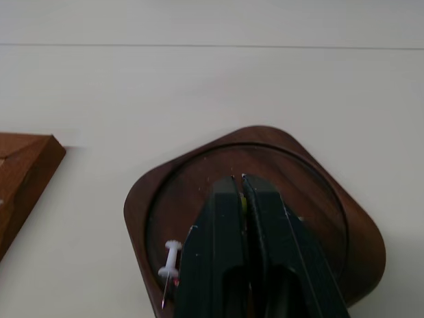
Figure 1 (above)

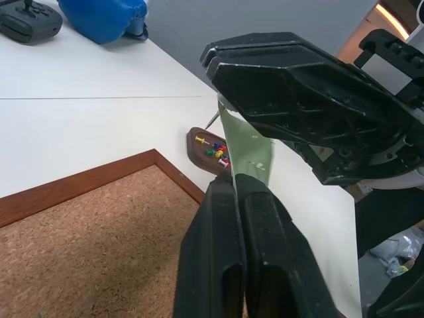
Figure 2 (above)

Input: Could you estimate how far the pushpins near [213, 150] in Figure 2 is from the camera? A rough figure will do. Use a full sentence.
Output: The distance between the lens and the pushpins near [213, 150] in Figure 2 is 0.37 m.
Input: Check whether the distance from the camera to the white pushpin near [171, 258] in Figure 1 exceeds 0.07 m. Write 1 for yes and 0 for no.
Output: 1
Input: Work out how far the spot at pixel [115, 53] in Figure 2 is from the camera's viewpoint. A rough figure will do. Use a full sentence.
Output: The camera is separated from the spot at pixel [115, 53] in Figure 2 by 0.49 m.
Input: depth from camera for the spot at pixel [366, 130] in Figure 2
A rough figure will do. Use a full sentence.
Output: The distance from the camera to the spot at pixel [366, 130] in Figure 2 is 0.09 m.
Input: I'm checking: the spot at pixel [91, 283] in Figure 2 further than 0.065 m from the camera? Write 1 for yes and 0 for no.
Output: 1
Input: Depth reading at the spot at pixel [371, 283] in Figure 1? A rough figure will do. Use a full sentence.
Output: The spot at pixel [371, 283] in Figure 1 has a depth from the camera of 0.10 m.
